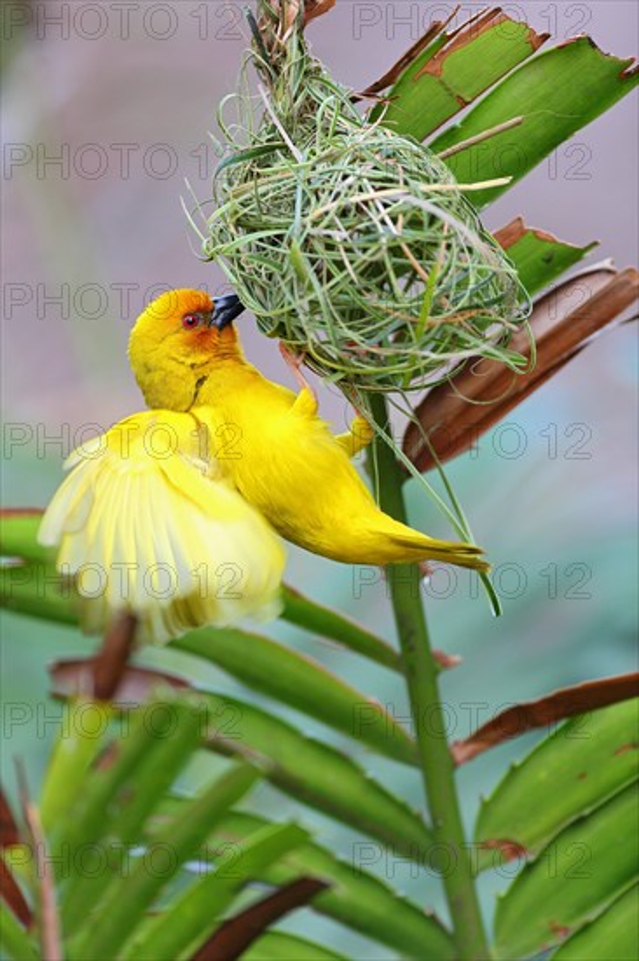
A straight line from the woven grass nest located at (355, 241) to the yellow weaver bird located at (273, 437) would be 9.8 cm long.
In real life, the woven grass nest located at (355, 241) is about 11.2 cm long.
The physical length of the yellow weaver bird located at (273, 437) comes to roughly 13.7 cm.
